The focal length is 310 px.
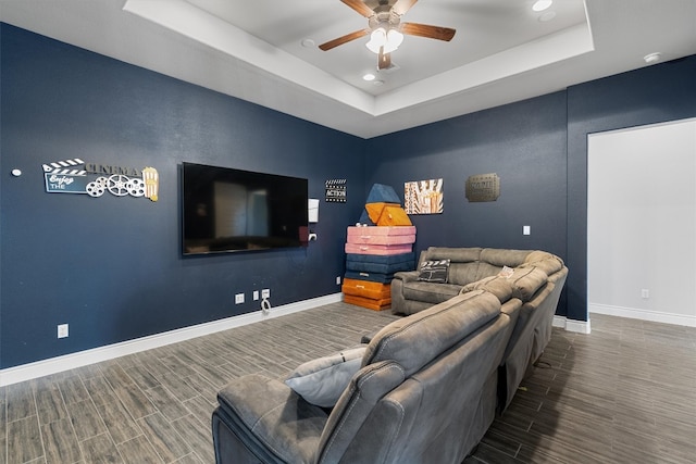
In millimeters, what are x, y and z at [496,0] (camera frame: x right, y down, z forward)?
(1340, -2090, 2809)

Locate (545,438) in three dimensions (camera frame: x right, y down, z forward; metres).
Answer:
(1.25, 1.31, 1.97)

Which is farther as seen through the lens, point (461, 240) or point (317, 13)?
point (461, 240)

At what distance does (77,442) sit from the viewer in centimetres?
195

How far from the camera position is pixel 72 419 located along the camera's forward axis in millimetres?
2164

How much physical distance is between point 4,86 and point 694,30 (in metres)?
6.01

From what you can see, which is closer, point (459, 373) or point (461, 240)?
point (459, 373)

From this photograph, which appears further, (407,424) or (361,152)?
(361,152)

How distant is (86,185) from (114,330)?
1476 mm

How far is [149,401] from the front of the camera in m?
2.38

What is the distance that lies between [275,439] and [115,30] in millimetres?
3502

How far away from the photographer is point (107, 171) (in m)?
3.12

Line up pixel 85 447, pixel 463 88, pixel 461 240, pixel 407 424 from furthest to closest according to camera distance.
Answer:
1. pixel 461 240
2. pixel 463 88
3. pixel 85 447
4. pixel 407 424

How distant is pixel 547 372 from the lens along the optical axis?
2.83 metres

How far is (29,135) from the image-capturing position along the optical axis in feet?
8.99

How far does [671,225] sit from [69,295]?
23.2ft

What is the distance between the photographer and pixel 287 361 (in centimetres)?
307

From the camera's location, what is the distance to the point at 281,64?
3.62m

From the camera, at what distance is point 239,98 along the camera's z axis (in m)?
4.18

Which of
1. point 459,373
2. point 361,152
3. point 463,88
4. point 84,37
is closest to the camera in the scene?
point 459,373

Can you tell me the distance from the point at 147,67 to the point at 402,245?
4134 millimetres

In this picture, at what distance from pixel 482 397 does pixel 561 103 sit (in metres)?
4.06

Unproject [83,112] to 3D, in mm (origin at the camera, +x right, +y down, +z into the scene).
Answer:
(-2551, -1152, 2998)
